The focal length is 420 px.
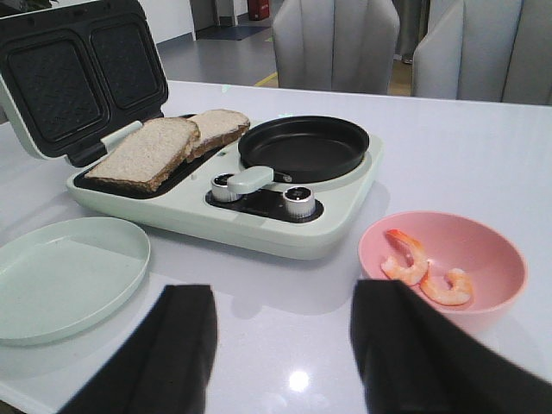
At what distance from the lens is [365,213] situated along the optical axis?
1.714ft

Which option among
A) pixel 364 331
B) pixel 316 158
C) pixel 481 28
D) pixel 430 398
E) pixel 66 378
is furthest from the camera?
pixel 481 28

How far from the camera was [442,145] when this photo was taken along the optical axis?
0.672 m

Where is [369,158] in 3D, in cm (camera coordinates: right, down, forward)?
(11.7, -4.7, 51.7)

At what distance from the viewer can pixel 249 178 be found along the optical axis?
418 mm

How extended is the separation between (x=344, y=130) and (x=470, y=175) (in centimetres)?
18.4

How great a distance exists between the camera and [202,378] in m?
0.094

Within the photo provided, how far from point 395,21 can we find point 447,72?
476mm

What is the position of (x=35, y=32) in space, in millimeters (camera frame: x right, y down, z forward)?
(-276, -191, 497)

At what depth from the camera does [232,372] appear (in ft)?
1.138

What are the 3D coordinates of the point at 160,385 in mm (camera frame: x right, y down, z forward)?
(-20, 34, 77)

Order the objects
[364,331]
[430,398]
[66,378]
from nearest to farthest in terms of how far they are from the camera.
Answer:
[430,398], [364,331], [66,378]

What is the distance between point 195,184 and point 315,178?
0.140 meters

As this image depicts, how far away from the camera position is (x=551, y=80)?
1103 millimetres

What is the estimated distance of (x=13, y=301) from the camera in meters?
0.428

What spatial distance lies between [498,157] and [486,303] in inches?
13.14

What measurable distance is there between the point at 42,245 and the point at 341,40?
4.950 feet

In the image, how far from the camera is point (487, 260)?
1.257 feet

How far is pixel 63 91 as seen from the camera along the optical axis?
53.8 centimetres

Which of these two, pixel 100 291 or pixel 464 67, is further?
pixel 464 67

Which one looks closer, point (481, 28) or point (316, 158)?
point (316, 158)

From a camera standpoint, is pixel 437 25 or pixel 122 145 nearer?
pixel 122 145

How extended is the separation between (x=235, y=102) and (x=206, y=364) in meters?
0.860
